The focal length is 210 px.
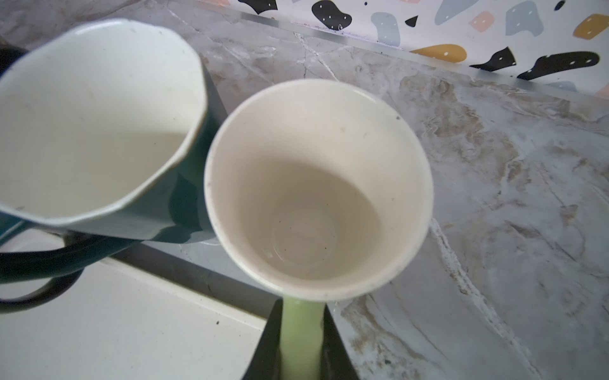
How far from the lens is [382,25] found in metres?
0.252

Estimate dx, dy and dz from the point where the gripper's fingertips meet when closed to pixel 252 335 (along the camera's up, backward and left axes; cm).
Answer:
(-4.6, -5.5, 3.1)

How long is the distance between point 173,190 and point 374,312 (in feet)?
0.500

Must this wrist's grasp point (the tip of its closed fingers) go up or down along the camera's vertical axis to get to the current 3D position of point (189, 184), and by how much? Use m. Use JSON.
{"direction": "up", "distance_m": 0.052}

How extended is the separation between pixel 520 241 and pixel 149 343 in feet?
0.945

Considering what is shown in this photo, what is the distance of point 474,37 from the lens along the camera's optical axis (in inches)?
9.12

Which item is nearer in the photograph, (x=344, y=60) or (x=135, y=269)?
(x=135, y=269)

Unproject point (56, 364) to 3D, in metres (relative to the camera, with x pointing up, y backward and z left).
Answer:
(-0.112, -0.146, 0.166)

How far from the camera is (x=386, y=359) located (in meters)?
0.147

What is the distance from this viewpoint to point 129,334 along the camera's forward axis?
0.150 metres

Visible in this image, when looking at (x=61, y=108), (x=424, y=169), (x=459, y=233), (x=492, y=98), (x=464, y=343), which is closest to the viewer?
(x=424, y=169)

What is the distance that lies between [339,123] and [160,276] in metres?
0.168

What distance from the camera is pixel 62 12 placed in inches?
10.48

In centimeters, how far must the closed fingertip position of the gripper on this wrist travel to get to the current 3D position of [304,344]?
2.6

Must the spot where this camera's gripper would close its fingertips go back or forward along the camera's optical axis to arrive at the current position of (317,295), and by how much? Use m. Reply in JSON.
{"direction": "back", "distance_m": 0.041}

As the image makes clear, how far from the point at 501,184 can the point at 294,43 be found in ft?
0.802

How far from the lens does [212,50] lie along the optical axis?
0.794 feet

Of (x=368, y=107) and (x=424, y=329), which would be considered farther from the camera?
(x=424, y=329)

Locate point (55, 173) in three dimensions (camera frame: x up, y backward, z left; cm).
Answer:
(0.6, -9.2, 10.5)

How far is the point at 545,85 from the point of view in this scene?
0.237 meters

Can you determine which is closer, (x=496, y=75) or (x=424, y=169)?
(x=424, y=169)

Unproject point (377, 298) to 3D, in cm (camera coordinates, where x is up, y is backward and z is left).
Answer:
(-7.7, -15.9, -5.8)

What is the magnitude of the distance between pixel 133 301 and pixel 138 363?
3.8 cm

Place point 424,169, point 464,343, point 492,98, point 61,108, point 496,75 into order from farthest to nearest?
point 496,75, point 492,98, point 464,343, point 61,108, point 424,169

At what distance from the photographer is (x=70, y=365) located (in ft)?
0.477

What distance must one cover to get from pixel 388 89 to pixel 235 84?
0.523 feet

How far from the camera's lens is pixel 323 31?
10.73 inches
